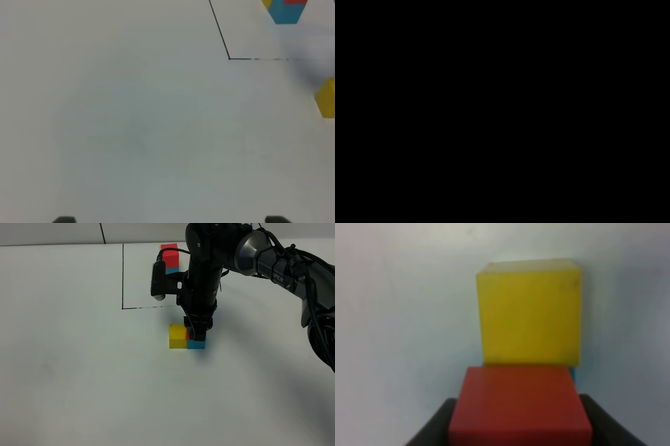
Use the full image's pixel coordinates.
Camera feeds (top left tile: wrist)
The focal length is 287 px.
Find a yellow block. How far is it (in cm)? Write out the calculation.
Pixel: (333, 98)
Endpoints: (331, 77), (331, 117)
Apparent size = 117 − 77 = 40 px
True size ≈ 5.1 cm
Depth = focal length × true size / apparent size = 287 × 5.1 / 40 = 36.6 cm
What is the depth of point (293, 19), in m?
0.491
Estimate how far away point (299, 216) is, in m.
0.297
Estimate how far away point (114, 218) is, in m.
0.285
